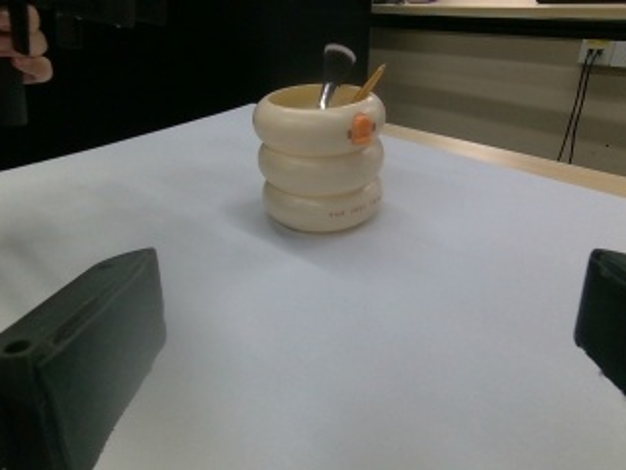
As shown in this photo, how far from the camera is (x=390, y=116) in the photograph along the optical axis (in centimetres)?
173.2

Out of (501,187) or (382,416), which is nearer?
(382,416)

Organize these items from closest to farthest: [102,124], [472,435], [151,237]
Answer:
[472,435]
[151,237]
[102,124]

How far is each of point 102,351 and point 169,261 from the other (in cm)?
26.4

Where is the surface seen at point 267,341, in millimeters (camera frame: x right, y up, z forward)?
(-26, -61, 245)

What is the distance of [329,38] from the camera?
4.349 ft

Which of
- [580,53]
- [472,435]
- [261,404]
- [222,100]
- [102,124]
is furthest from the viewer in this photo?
[580,53]

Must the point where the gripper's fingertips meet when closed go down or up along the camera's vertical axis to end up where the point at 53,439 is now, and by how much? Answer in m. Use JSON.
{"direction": "down", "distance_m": 0.021}

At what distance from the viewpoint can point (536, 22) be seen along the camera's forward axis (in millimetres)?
1014

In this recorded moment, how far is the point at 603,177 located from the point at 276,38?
0.961 m

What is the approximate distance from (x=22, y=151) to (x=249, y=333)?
2.616 feet

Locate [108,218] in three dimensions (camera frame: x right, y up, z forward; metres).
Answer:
(-0.182, 0.015, 0.386)

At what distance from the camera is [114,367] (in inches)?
2.81

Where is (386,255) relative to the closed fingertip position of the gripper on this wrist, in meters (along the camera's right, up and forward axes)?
(0.041, -0.009, 0.199)

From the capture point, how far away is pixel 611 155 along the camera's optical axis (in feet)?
4.264

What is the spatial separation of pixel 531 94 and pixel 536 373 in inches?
55.47

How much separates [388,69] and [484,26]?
509 millimetres

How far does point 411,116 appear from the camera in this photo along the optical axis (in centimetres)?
167.7

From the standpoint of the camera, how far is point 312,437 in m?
0.192

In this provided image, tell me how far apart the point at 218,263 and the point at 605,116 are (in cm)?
141.1

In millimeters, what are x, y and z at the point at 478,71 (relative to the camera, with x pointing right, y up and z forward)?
(573, 566, 1443)

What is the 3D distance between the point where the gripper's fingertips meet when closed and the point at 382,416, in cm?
11.9

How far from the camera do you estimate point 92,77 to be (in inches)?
34.07

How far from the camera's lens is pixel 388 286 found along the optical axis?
28.0cm

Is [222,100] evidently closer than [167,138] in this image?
No

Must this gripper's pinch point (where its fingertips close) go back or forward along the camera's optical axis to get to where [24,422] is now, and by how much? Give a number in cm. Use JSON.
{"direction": "back", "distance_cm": 5.6}

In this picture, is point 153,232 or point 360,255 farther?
point 153,232
